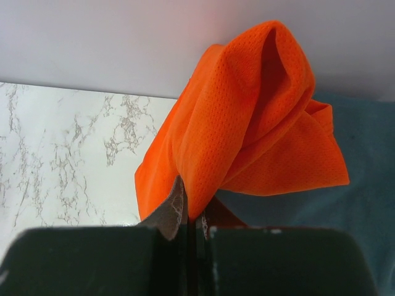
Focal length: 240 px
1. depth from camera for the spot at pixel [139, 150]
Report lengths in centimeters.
42.5cm
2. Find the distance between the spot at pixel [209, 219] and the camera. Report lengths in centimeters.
8.3cm
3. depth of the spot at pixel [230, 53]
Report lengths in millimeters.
94mm
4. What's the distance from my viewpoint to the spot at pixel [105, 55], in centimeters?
33.7cm
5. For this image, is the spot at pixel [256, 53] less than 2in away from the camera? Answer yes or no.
no
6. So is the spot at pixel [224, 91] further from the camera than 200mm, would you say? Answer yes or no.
no
